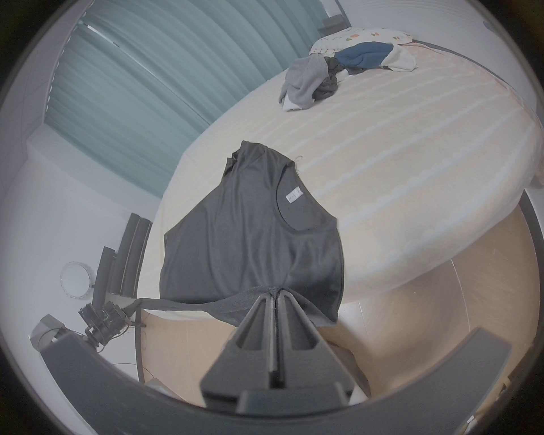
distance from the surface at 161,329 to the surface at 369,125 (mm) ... 2109
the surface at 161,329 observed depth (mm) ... 1074
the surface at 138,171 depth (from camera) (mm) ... 1706
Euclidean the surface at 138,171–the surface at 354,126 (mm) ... 2689
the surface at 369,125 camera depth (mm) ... 251
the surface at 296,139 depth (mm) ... 361
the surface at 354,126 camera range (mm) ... 272
